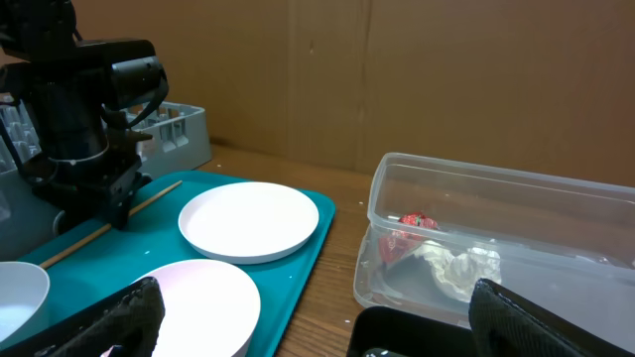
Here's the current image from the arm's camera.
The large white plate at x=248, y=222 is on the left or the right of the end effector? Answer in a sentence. The side of the gripper that the large white plate at x=248, y=222 is on is the left.
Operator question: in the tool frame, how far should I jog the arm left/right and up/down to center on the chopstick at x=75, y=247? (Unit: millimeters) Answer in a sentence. The alignment correction needed for the chopstick at x=75, y=247 in the gripper frame is 290 millimeters to the left and 166 millimeters down.
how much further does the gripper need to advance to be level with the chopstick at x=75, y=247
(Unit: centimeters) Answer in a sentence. The chopstick at x=75, y=247 lies ahead of the gripper tips, along the gripper axis, by 24.1 centimeters.
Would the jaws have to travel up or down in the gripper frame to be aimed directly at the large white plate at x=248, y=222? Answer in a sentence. In the tool frame, pointing straight at the large white plate at x=248, y=222 requires the gripper to move down.
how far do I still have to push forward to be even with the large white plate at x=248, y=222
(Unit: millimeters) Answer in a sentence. Along the tool axis, the large white plate at x=248, y=222 sits beyond the tool tip by 307 millimeters.
